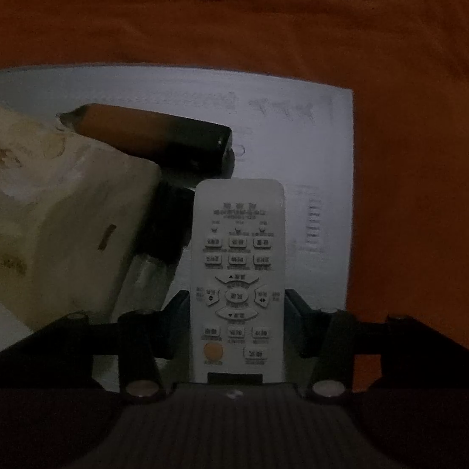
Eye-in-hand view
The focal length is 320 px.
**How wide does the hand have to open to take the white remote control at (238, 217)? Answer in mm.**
Measured across, the white remote control at (238, 217) comes to 38 millimetres.

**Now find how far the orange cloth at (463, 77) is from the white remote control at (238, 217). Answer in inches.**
The white remote control at (238, 217) and the orange cloth at (463, 77) are 11.3 inches apart.

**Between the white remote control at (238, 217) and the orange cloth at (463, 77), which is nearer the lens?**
Out of the orange cloth at (463, 77) and the white remote control at (238, 217), closest to the camera is the white remote control.

